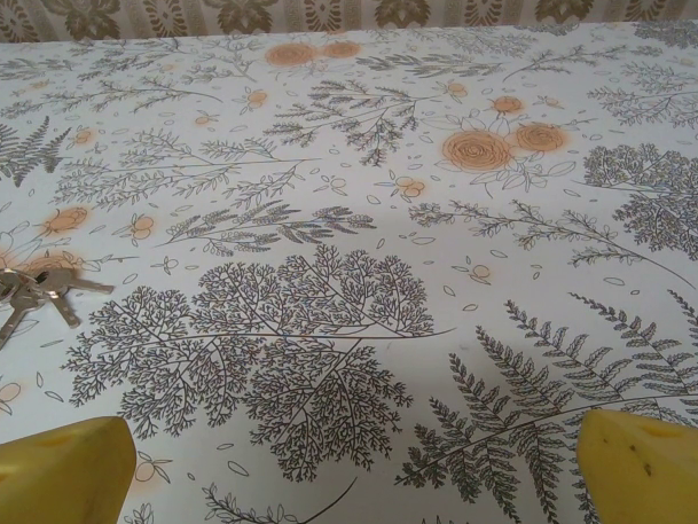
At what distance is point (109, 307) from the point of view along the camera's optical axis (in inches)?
8.07

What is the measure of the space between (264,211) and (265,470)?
0.435 ft

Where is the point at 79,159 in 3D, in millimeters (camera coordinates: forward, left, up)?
(279, 169, 64)

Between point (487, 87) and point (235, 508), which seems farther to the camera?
point (487, 87)

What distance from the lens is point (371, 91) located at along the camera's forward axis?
0.316m

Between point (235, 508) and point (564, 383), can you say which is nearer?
point (235, 508)

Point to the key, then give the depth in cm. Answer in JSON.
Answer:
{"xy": [28, 290], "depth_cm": 21.3}

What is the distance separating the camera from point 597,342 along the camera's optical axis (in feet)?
0.598

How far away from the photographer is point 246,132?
0.952 feet

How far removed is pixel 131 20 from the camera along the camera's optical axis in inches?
15.90

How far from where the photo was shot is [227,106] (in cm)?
31.2

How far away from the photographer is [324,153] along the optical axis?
27.3 cm

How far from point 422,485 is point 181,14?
0.426 meters

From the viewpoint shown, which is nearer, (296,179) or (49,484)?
(49,484)

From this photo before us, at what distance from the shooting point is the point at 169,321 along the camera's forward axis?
19.9 cm

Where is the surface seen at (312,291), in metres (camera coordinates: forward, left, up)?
(0.206, 0.017, -0.014)

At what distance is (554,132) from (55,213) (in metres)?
0.298

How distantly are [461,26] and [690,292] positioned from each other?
12.34 inches
